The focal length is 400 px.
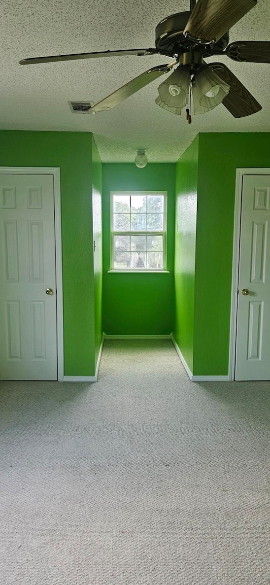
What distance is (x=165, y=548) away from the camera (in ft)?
6.13

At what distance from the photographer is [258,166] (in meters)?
3.89

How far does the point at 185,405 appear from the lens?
3.53 m

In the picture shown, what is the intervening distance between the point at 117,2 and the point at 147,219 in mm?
4008

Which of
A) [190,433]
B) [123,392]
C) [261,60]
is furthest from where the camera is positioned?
[123,392]

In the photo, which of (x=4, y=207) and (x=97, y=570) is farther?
(x=4, y=207)

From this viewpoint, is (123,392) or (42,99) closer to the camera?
(42,99)

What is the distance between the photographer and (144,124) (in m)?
3.61

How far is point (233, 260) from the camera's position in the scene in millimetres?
3980

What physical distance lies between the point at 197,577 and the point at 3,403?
236 centimetres

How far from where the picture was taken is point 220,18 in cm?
127

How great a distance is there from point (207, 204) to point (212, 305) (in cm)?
99

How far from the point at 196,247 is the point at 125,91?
2352 millimetres

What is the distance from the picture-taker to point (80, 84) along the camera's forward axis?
266 cm

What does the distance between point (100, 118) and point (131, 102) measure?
0.49m

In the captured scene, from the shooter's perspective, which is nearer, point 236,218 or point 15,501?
point 15,501

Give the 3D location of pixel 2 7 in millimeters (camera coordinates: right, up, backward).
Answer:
(-577, 1242, -1813)

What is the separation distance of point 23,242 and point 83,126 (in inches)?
47.7

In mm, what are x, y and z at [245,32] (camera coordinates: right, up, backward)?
(547, 1287, -2037)

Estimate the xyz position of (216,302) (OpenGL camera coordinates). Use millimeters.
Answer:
(812, -101, -4025)

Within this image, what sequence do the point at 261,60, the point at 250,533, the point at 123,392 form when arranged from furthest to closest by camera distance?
the point at 123,392 > the point at 250,533 > the point at 261,60

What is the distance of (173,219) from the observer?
572cm

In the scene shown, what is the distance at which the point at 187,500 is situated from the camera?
2.21 m
